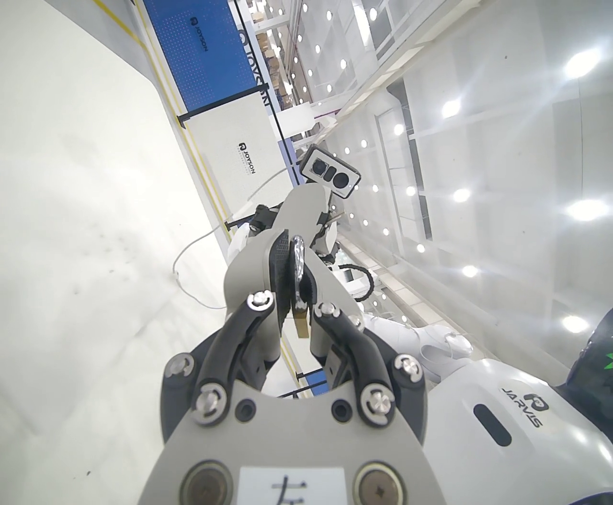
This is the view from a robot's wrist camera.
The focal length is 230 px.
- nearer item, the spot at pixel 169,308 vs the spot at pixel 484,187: The spot at pixel 169,308
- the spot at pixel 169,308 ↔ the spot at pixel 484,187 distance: 7.31 m
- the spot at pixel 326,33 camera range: 7.76 m
